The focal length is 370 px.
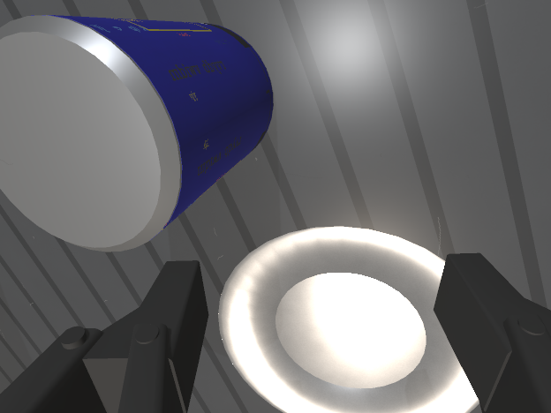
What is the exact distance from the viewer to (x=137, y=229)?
116 mm

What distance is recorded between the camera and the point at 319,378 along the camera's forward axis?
0.889 ft

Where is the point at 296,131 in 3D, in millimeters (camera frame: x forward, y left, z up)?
(203, -11, 41)

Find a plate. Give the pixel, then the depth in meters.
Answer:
(343,328), 0.246 meters

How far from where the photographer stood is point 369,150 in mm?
197

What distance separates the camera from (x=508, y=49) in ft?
0.54

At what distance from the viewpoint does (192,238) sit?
0.831ft

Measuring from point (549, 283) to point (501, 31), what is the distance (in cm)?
13.5

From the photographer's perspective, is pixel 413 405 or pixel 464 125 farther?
pixel 413 405

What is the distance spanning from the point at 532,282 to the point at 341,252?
0.10 meters

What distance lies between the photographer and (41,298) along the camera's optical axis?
325 mm

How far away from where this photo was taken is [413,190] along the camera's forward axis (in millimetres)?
200

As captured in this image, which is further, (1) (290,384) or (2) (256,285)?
(1) (290,384)

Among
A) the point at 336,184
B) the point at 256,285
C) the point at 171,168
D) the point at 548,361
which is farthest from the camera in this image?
the point at 256,285

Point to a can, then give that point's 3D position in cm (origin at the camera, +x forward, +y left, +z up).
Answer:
(120, 121), at (10.2, 4.3, 2.3)

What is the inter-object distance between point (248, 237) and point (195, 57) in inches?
5.26

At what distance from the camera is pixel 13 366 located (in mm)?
386

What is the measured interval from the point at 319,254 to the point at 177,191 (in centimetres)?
12.5

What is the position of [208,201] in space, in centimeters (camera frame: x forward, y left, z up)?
(23.7, 4.3, 0.3)
